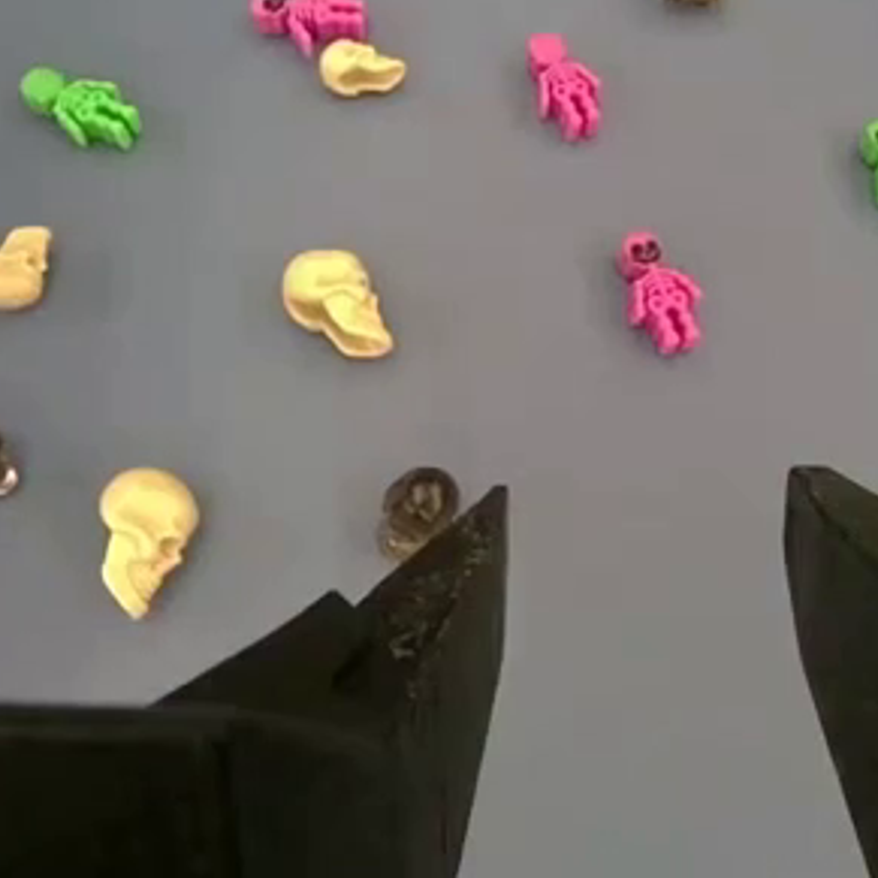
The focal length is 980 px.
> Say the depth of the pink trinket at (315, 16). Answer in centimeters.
About 29.7 cm.
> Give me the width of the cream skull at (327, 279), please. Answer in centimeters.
About 2.1 cm.
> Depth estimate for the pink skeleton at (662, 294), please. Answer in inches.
About 10.4 in.
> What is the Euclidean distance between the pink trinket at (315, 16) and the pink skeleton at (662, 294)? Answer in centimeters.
About 13.7 cm.
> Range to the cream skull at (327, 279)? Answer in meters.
About 0.253 m.
